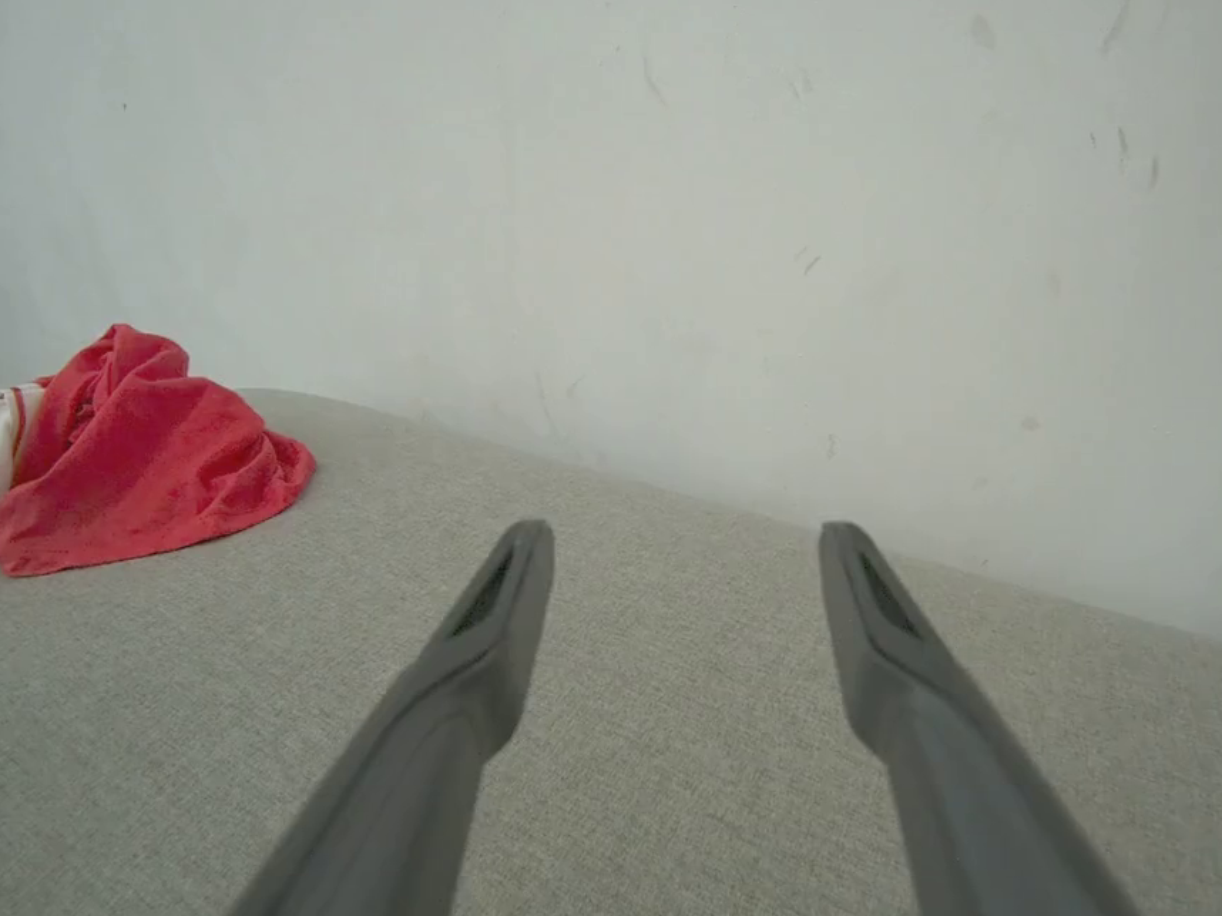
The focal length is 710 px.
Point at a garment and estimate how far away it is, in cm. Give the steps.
Pixel: (158, 470)
Edges: (69, 568), (216, 384)
Size in pixels = sqrt((216 - 69)^2 + (568 - 384)^2) = 236 px
True size ≈ 12.6 cm
Depth = focal length * true size / size in pixels = 710 * 12.6 / 236 = 37.9 cm
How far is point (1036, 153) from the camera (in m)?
0.38
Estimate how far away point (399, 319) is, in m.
0.68
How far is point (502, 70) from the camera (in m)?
0.51
